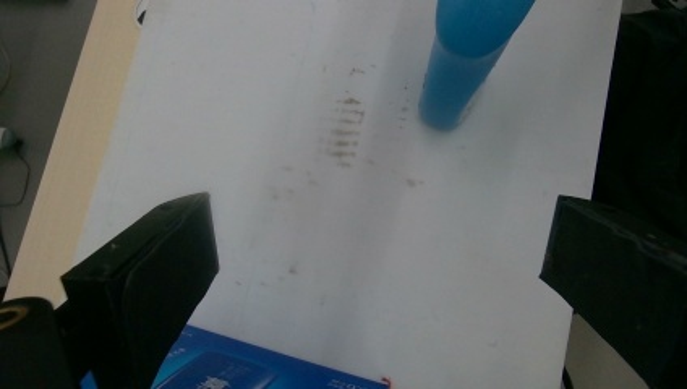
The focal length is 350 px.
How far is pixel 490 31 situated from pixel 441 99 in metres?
0.085

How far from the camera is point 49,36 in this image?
138.3 centimetres

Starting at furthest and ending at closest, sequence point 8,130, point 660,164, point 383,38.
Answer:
point 8,130, point 660,164, point 383,38

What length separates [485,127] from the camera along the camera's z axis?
34.1cm

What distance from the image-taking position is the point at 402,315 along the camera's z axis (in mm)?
328

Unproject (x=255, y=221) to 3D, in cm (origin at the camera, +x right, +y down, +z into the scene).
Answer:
(-9.1, 2.7, 36.0)

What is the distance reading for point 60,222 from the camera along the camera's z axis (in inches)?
15.99

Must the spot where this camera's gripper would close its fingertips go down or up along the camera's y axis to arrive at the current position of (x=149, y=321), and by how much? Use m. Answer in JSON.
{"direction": "down", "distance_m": 0.017}

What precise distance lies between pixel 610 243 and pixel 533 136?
301 millimetres

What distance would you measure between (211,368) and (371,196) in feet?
0.660

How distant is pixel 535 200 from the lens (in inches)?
12.84

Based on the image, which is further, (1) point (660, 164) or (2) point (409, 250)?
(1) point (660, 164)

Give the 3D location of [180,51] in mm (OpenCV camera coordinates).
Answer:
(-186, -164, 398)

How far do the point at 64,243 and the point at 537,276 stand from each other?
502mm

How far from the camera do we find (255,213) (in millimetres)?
361

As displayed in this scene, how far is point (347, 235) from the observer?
0.345 m

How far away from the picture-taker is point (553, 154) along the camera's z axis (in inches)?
12.97

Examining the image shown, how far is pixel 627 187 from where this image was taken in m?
0.417

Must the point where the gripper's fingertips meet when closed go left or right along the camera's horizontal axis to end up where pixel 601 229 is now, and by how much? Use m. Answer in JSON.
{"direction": "right", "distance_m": 0.043}

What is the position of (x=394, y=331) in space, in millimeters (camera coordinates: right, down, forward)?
(47, 127, 327)

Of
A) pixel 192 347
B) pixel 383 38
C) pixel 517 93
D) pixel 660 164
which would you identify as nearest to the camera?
pixel 192 347

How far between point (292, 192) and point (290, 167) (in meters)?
0.025

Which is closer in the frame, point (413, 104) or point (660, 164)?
point (413, 104)

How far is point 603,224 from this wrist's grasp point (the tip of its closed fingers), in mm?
61

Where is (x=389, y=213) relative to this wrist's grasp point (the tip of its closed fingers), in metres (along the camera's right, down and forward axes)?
(0.035, 0.010, 0.229)

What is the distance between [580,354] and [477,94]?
86.7 cm
